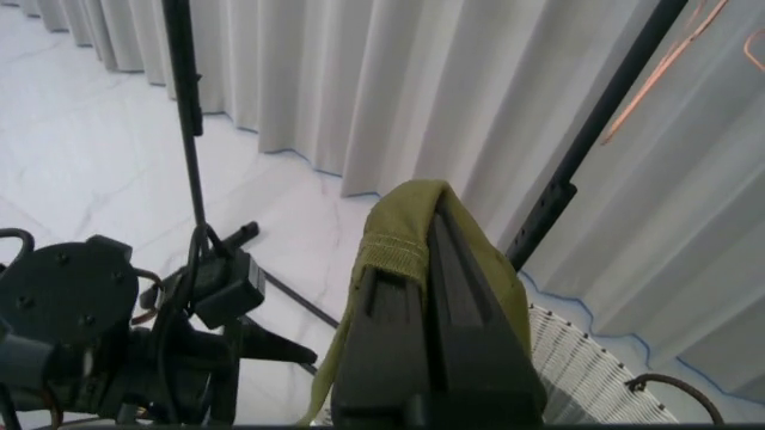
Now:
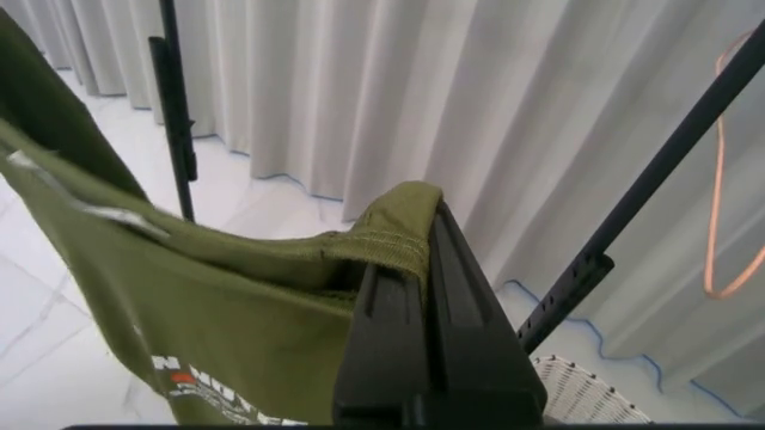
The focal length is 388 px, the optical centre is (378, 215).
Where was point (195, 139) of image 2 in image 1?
[206, 114]
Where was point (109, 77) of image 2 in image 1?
[128, 53]
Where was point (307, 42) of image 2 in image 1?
[315, 18]
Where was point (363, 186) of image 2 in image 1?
[365, 161]
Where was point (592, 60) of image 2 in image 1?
[584, 33]
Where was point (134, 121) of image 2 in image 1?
[150, 96]
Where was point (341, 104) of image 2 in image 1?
[345, 79]
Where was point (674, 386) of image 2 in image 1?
[661, 363]
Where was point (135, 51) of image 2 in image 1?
[153, 28]
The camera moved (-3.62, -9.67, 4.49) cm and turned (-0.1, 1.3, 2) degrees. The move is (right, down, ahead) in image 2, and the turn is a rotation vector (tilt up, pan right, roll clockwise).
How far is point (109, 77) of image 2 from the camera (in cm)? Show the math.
Same point in image 1: (128, 53)
Lens distortion: small
Without the rotation = (128, 53) rotated by (0.1, -1.3, -2) degrees = (110, 59)
Disparity in y = 59 - 77 = -18 px
Pixels from centre = 59 - 215 = -156 px
Depth = (focal length * move down - pixels from centre * move ahead) / disparity = (388 * (-9.67) - (-156) * 4.49) / (-18) = (-3751.96 - (-700.44)) / (-18) = -3051.52 / (-18) = 169.5 cm
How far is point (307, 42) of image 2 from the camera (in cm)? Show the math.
Same point in image 1: (315, 18)
Lens distortion: small
Without the rotation = (315, 18) rotated by (0.1, -1.3, -2) degrees = (299, 19)
Disparity in y = 19 - 42 = -23 px
Pixels from centre = 19 - 215 = -196 px
Depth = (focal length * move down - pixels from centre * move ahead) / disparity = (388 * (-9.67) - (-196) * 4.49) / (-23) = (-3751.96 - (-880.04)) / (-23) = -2871.92 / (-23) = 124.9 cm
